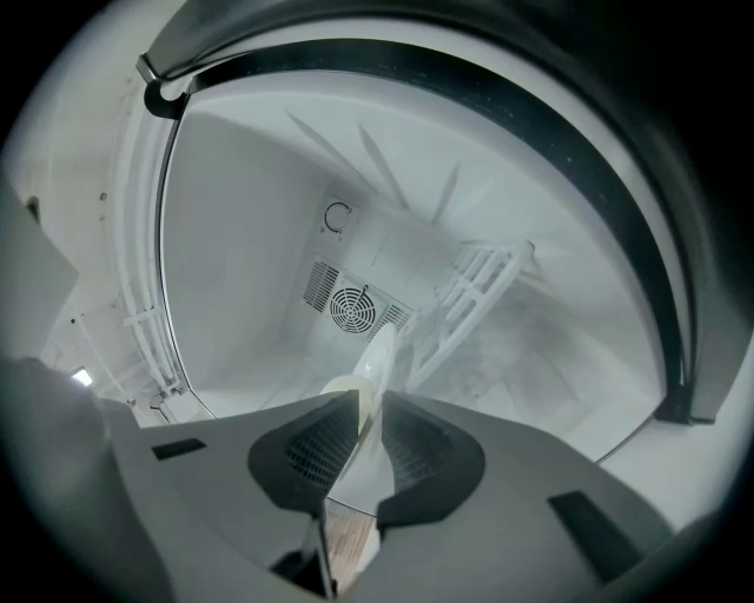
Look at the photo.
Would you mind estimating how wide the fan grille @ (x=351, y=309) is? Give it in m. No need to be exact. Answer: 0.08 m.
